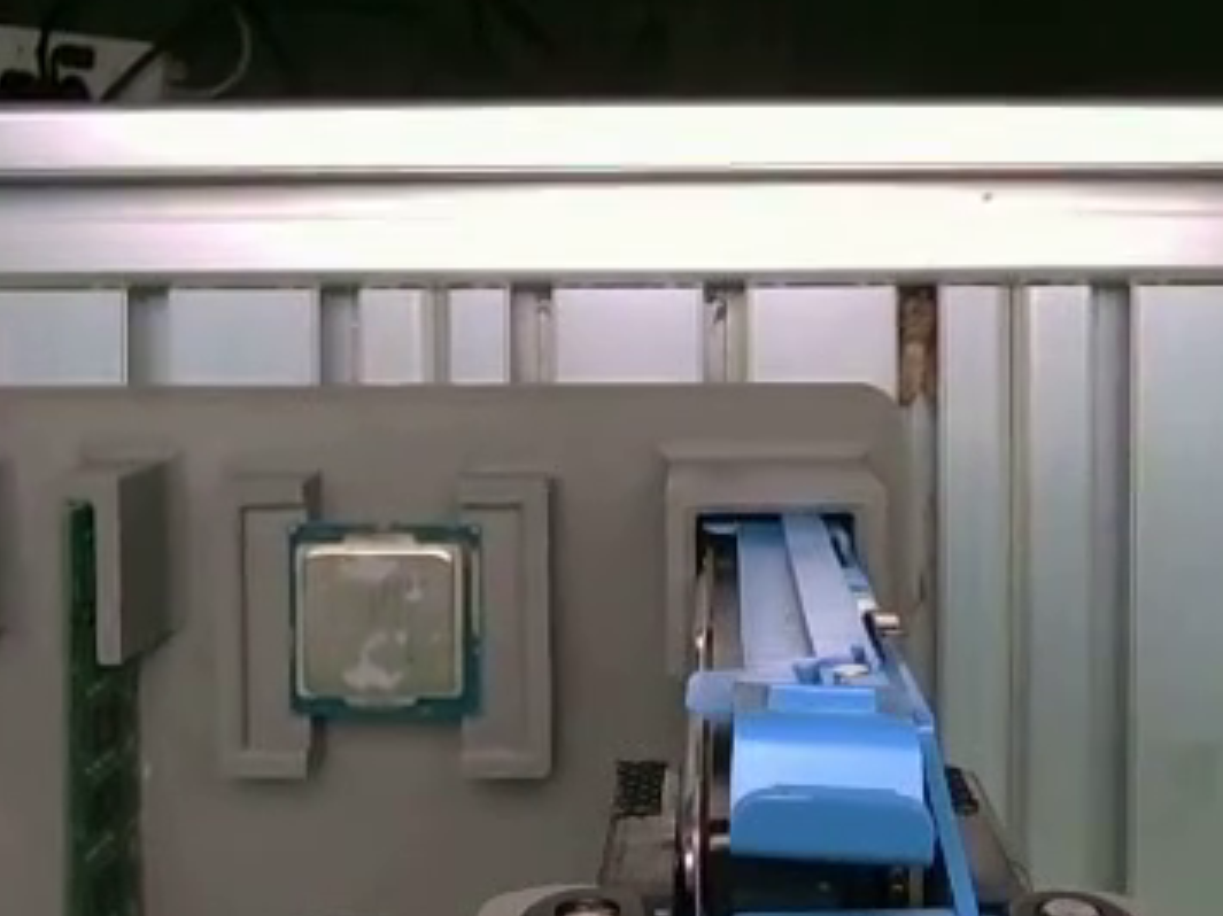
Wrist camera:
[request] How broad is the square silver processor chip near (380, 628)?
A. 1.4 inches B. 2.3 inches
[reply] A
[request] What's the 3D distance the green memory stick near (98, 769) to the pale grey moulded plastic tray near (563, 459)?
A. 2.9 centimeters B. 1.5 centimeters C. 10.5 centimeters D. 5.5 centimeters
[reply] C
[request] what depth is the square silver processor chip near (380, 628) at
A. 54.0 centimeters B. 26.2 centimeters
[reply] B
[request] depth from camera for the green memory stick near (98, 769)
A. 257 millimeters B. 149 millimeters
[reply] A
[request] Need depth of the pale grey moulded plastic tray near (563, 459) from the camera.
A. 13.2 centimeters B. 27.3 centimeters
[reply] B
